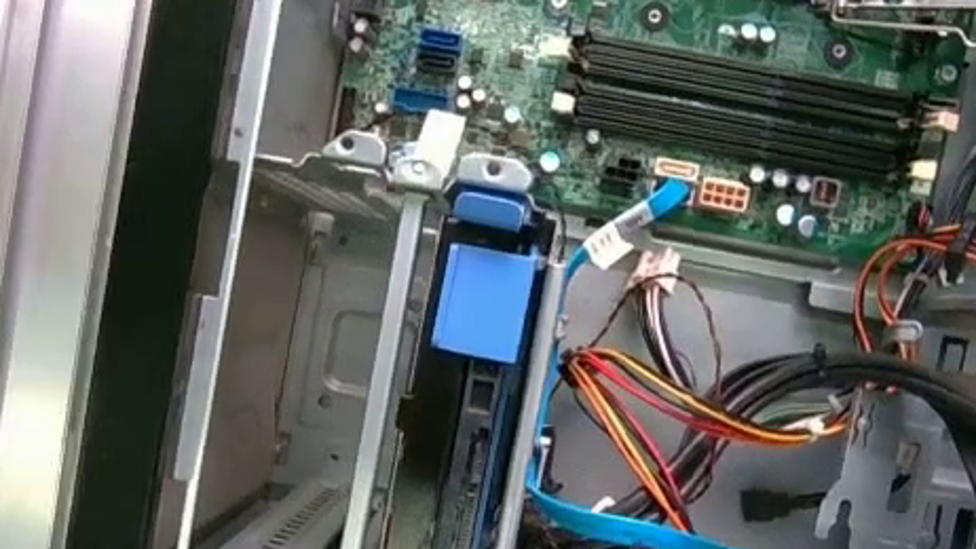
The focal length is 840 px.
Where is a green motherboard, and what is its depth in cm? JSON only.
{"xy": [624, 28], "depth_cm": 33.6}
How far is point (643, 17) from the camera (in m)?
0.34
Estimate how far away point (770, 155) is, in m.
0.33
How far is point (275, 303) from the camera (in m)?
0.33
